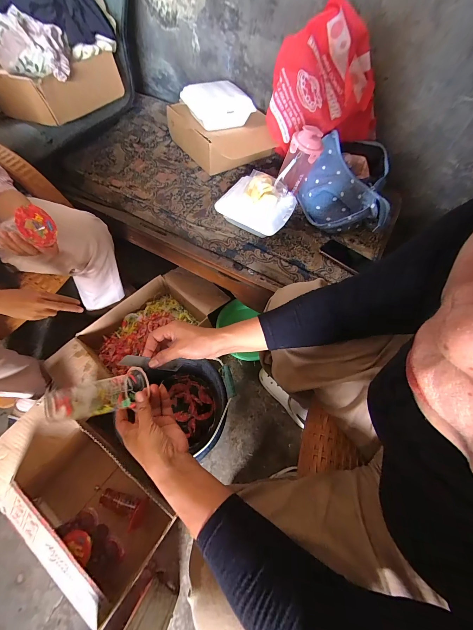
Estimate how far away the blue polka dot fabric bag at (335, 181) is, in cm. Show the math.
Edges: (336, 130), (336, 231)
Real size ≈ 29.0 cm
Size in pixels = 231 - 130 = 101 px
Focal length ≈ 250 px
Distance from the camera = focal length × real size / size in pixels = 250 × 29.0 / 101 = 71.8 cm
